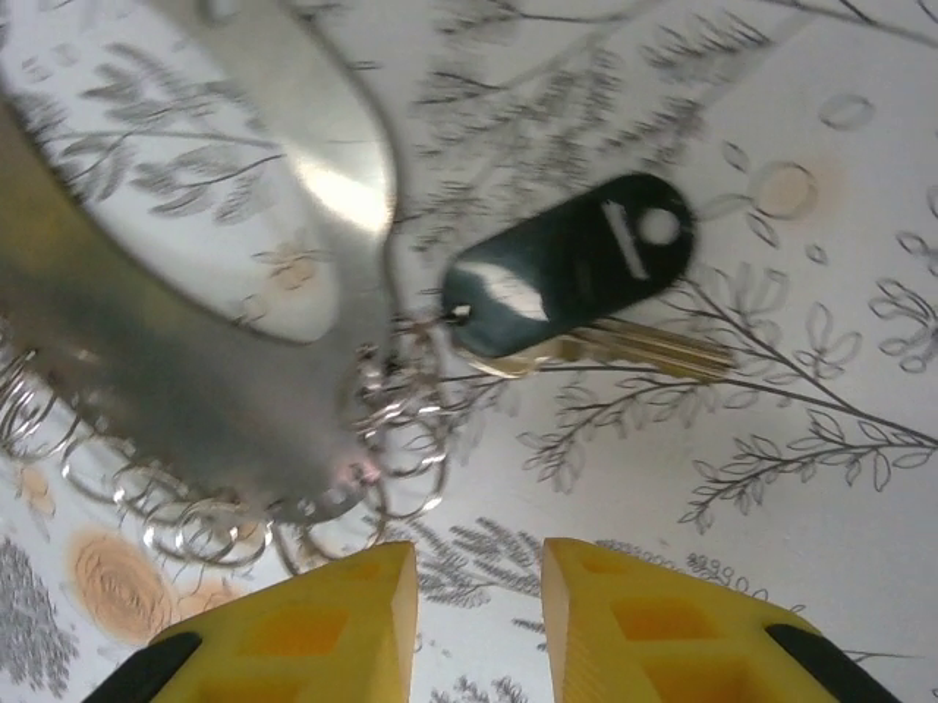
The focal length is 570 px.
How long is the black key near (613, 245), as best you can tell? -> 0.048 metres
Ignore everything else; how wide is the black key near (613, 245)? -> 0.021 metres
